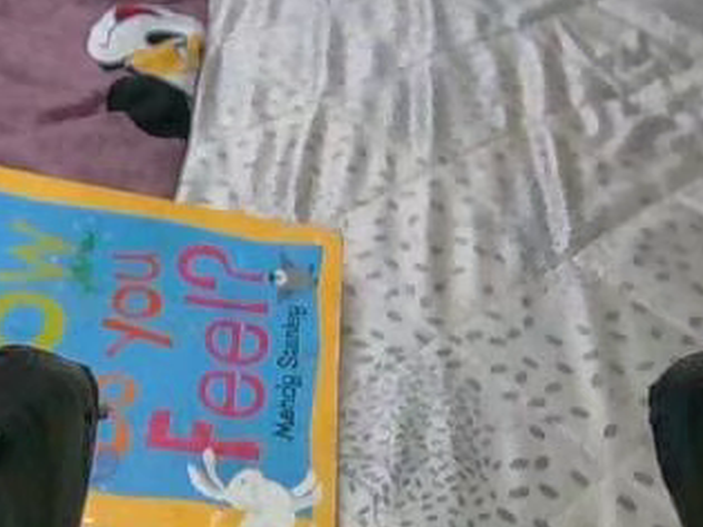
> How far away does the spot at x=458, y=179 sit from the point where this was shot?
approximately 51.9 centimetres
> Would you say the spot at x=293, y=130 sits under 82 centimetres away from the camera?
yes
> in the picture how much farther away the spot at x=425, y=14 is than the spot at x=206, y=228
approximately 26.3 centimetres
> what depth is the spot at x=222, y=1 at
approximately 65.2 centimetres
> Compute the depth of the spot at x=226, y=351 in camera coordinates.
approximately 37.1 centimetres
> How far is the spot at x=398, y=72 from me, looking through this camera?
approximately 60.3 centimetres
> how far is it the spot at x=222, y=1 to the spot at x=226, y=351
approximately 35.9 centimetres
